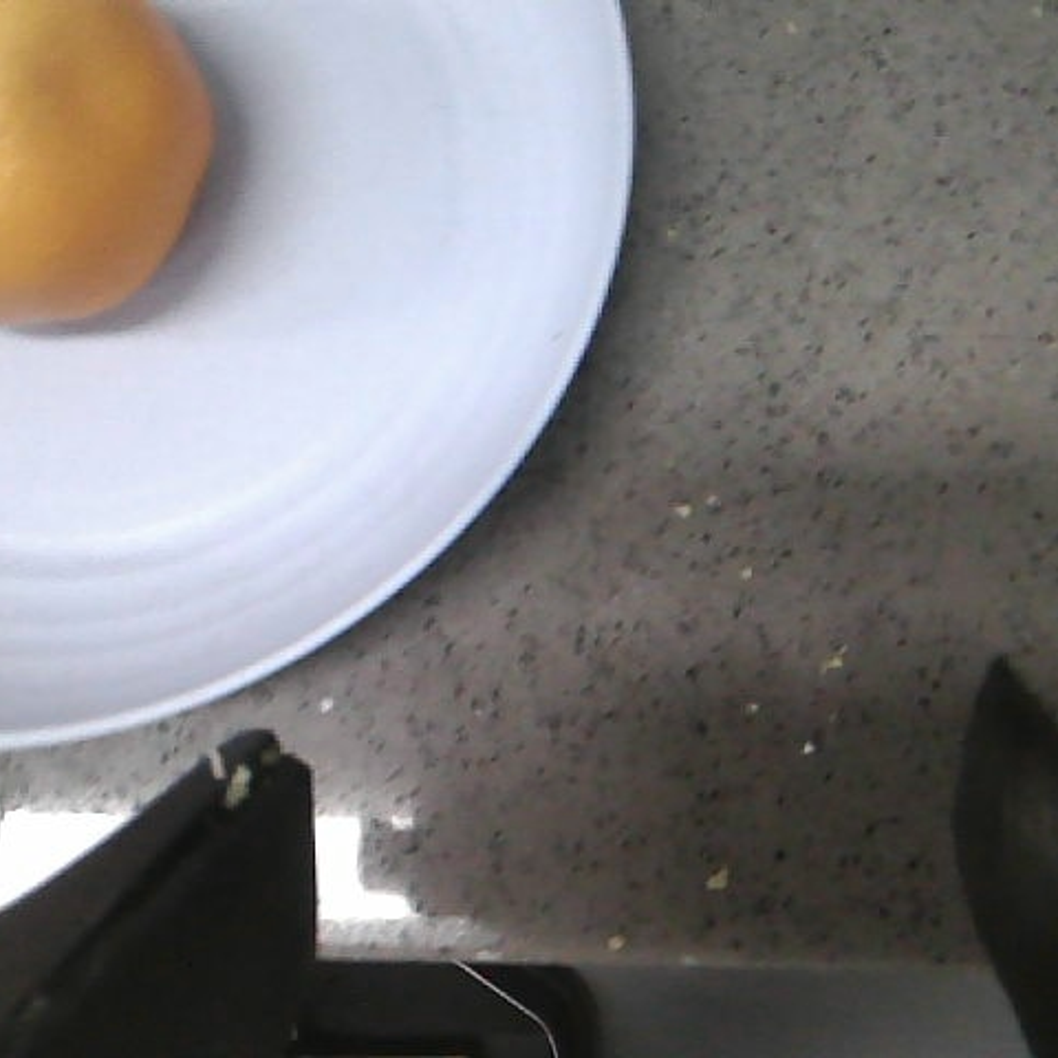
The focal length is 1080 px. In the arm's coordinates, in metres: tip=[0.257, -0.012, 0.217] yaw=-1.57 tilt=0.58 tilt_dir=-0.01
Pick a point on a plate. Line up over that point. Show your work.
Plate: at (181, 486)
Going straight down, the gripper lands at: (633, 778)
Error right in the image ≈ -0.091 m
Error up in the image ≈ 0.061 m
Image right, in the arm's axes = (cos(yaw), sin(yaw)) = (cos(-1.57), sin(-1.57)) = (0.001, -1.000)
Image up, in the arm's axes = (-sin(yaw), cos(yaw)) = (1.000, 0.001)
Move = error right × image right + error up × image up = -0.091 × (0.001, -1.000) + 0.061 × (1.000, 0.001) = (0.061, 0.091) m
Target = tip + move = (0.257, -0.012) + (0.061, 0.091) = (0.318, 0.079) m
Distance to move = √(0.061² + 0.091²) = 0.110 m
Already lined up (within 0.02 m)? 0.110 ≥ 0.02, so no
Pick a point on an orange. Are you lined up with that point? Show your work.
Orange: at (58, 111)
Going straight down, the gripper lands at: (633, 778)
Error right in the image ≈ -0.092 m
Error up in the image ≈ 0.112 m
Image right, in the arm's axes = (cos(yaw), sin(yaw)) = (cos(-1.57), sin(-1.57)) = (0.001, -1.000)
Image up, in the arm's axes = (-sin(yaw), cos(yaw)) = (1.000, 0.001)
Move = error right × image right + error up × image up = -0.092 × (0.001, -1.000) + 0.112 × (1.000, 0.001) = (0.112, 0.092) m
Target = tip + move = (0.257, -0.012) + (0.112, 0.092) = (0.369, 0.080) m
Distance to move = √(0.112² + 0.092²) = 0.145 m
Lined up (within 0.02 m)? 0.145 ≥ 0.02, so no
